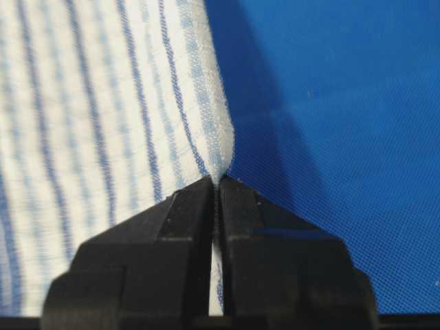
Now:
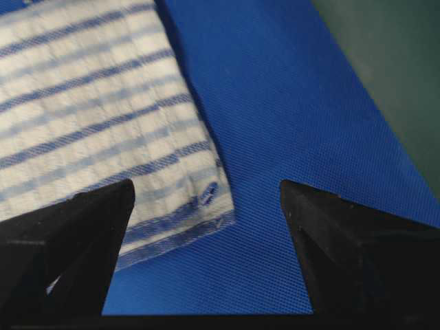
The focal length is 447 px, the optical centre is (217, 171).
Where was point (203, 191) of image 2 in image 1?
out of view
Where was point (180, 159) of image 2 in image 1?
out of view
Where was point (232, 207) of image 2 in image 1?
out of view
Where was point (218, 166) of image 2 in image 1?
out of view
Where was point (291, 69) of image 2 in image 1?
out of view
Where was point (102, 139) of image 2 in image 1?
out of view
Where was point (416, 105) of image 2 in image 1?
out of view
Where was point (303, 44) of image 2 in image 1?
out of view
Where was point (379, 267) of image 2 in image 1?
on the gripper
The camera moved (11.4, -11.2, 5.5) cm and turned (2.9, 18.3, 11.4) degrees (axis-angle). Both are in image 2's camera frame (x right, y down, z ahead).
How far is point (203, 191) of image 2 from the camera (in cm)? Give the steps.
In image 1: out of view, so can't triangulate
Estimated depth ≈ 21.1 cm
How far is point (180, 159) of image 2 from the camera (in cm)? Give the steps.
In image 1: out of view, so can't triangulate
Estimated depth ≈ 21.3 cm
